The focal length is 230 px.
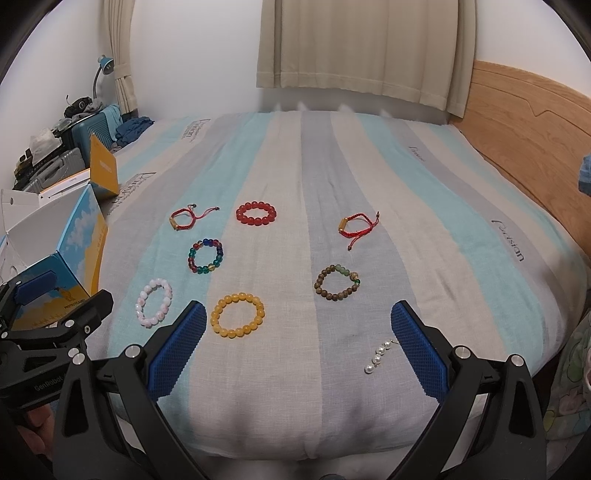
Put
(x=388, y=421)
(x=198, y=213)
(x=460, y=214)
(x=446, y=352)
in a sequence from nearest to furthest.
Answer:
1. (x=446, y=352)
2. (x=388, y=421)
3. (x=198, y=213)
4. (x=460, y=214)

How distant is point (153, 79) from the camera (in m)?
0.893

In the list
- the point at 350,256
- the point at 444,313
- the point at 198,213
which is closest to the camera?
the point at 444,313

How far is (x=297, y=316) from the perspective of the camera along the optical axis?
0.891 feet

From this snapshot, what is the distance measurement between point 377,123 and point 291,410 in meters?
1.221

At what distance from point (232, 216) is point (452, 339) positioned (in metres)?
0.423

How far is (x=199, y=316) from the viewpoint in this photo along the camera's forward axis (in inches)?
3.95

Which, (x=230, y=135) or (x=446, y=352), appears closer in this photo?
(x=446, y=352)

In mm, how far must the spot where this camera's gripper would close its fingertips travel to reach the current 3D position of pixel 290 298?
167

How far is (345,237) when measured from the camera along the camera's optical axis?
0.382 meters

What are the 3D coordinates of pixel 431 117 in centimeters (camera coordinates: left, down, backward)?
(-84.8, -79.9, -114.6)

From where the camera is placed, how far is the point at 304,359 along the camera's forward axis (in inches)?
9.02

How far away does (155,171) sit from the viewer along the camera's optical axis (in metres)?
0.615

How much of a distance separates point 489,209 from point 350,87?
0.909 metres

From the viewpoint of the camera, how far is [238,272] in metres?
0.319

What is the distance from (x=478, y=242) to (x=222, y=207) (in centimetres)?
54.9

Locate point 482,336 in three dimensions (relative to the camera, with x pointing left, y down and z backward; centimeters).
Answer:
(-26.5, 14.0, -23.1)

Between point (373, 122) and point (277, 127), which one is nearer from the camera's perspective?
point (277, 127)

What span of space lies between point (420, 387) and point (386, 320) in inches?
3.98

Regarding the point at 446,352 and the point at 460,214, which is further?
the point at 460,214

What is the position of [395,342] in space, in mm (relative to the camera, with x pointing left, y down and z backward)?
(-116, 126, -244)

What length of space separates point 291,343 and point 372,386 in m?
0.106

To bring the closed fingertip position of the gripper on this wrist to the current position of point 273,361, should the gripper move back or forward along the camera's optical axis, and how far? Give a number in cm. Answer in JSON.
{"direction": "forward", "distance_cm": 9.7}

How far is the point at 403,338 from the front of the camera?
9.6cm

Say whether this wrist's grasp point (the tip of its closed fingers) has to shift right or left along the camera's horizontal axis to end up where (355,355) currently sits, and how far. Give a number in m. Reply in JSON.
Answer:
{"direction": "right", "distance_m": 0.061}

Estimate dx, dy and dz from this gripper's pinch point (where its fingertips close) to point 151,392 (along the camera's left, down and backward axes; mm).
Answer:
(50, 13, 80)

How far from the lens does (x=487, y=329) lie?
0.238 meters
